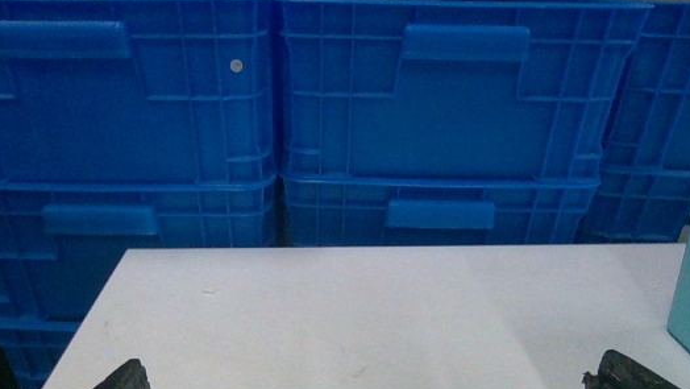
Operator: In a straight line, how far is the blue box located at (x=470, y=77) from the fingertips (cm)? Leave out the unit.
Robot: 42.5
